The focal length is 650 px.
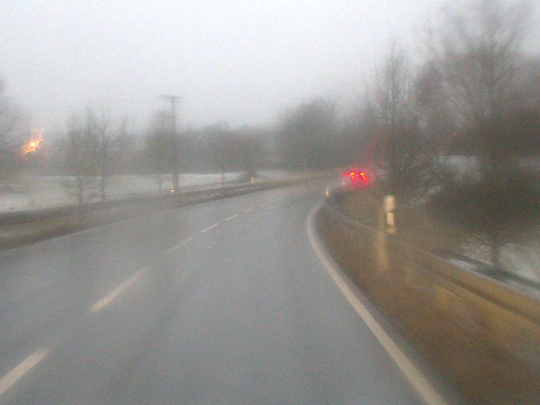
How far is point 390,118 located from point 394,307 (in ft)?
92.7

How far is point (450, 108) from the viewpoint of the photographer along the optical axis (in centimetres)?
1841

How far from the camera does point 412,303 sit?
923 cm

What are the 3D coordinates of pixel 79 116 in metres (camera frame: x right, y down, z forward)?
(-10.30, -4.42, 34.97)

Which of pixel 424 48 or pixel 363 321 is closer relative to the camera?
pixel 363 321

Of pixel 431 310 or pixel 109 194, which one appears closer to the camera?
pixel 431 310

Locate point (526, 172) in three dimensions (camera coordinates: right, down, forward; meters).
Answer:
(6.57, -0.73, 16.92)

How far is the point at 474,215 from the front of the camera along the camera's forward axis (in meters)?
19.1

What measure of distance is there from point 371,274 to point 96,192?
26245 millimetres

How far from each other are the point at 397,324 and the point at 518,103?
10.5m

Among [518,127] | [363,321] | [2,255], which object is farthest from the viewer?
[518,127]

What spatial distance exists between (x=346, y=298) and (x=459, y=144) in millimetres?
10998

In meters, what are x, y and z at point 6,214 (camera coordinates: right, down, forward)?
(-6.22, 0.27, 15.30)

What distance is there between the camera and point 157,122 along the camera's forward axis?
49.4 metres

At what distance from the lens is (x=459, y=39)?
1837 centimetres

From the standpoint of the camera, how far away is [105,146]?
118ft

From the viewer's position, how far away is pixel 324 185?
34079 millimetres

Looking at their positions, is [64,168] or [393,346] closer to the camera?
[393,346]

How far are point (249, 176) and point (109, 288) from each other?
164 ft

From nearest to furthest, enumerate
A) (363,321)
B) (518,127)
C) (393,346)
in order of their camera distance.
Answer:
1. (393,346)
2. (363,321)
3. (518,127)

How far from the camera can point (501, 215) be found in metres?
19.0

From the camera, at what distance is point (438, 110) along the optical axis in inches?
785

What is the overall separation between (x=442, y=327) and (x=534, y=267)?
74.7ft
